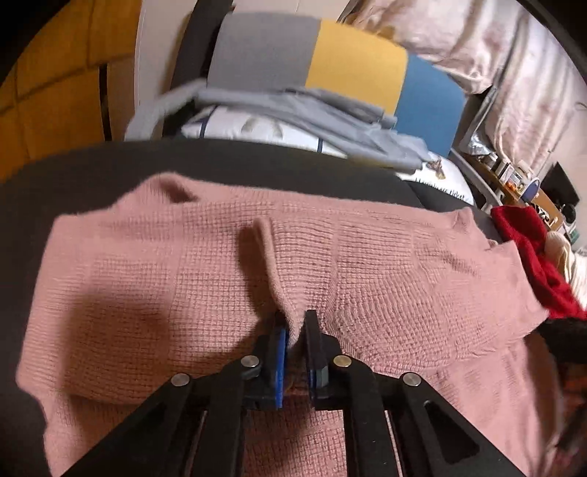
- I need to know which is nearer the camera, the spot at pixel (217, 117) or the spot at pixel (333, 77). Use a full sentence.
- Between the spot at pixel (217, 117) and the spot at pixel (333, 77), the one more in the foreground is the spot at pixel (217, 117).
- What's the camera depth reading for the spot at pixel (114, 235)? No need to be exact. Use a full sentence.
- In camera coordinates, the spot at pixel (114, 235) has a depth of 0.13 metres.
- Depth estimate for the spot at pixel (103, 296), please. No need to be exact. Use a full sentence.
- The estimated depth of the spot at pixel (103, 296) from the camera is 0.10 metres.
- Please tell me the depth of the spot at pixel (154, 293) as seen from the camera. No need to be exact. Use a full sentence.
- Seen from the camera, the spot at pixel (154, 293) lies at a depth of 0.12 metres.
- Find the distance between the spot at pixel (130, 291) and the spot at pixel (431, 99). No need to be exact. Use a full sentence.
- Taking depth into account, the spot at pixel (130, 291) and the spot at pixel (431, 99) are 1.13 metres apart.
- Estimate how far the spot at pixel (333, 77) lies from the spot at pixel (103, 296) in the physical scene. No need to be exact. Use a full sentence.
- The spot at pixel (333, 77) lies at a distance from the spot at pixel (103, 296) of about 0.90 metres.
